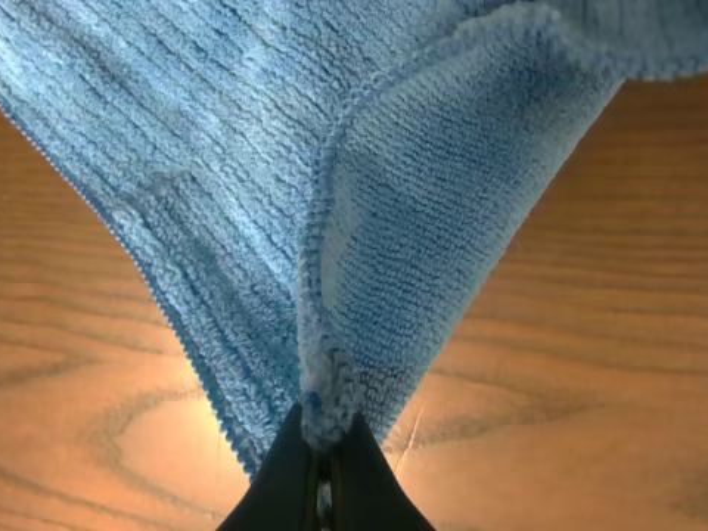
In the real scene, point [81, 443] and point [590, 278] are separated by 21.7 centimetres, point to point.
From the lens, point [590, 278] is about 16.2 centimetres away.
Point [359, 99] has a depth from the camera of 15.1 centimetres.
